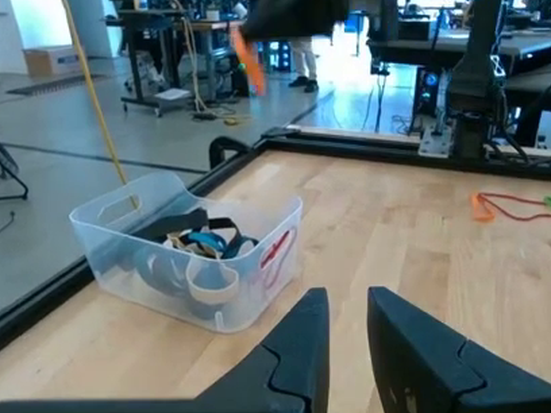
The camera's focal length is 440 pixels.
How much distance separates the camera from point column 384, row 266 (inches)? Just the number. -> 18.2
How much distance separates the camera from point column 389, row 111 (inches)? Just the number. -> 145.6
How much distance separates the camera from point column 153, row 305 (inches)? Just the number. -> 16.0
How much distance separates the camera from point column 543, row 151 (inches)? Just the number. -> 29.1
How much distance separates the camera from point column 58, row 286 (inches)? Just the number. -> 16.8
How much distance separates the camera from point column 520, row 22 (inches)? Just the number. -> 59.4
